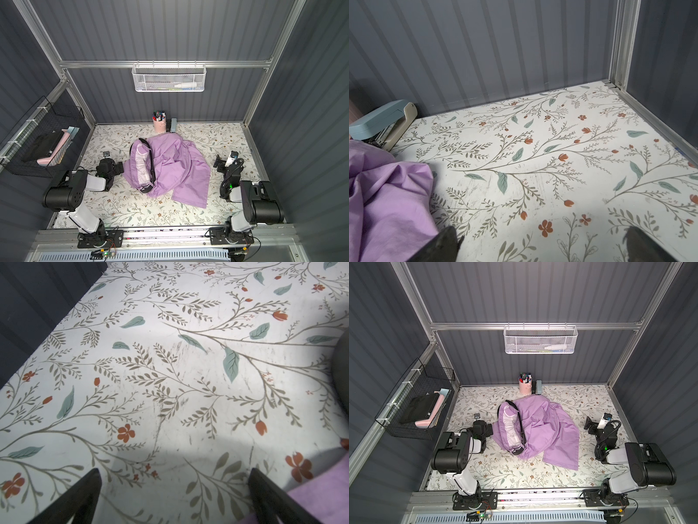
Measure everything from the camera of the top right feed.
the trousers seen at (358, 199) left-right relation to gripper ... left
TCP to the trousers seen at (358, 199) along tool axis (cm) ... 9.6
